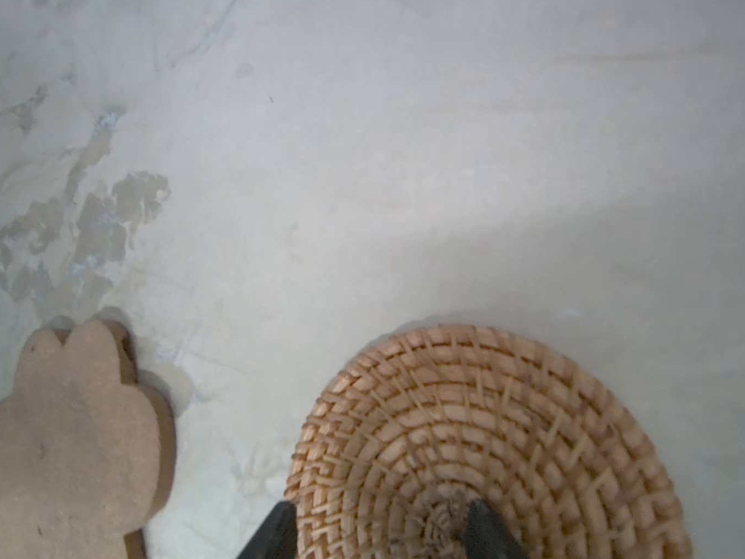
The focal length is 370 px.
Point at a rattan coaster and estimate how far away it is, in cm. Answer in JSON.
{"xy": [461, 413], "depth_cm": 10.1}
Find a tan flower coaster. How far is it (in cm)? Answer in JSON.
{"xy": [79, 441], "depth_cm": 15.3}
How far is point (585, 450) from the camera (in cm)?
8.9
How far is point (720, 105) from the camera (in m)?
0.093
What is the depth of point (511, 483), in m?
0.094
